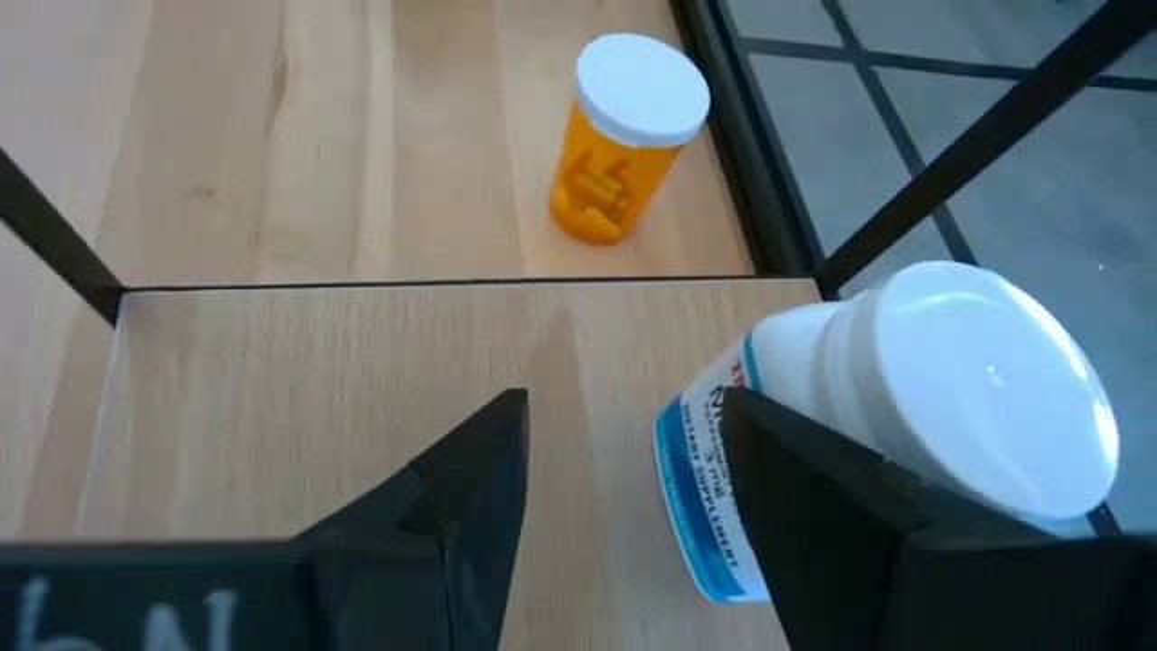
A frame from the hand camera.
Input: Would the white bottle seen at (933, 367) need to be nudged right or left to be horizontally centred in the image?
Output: left
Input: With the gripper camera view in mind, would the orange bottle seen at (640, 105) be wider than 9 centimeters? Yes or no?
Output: no
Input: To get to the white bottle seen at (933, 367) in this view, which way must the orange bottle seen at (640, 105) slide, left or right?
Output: right
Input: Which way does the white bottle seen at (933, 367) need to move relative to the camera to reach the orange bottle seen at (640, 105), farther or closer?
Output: farther
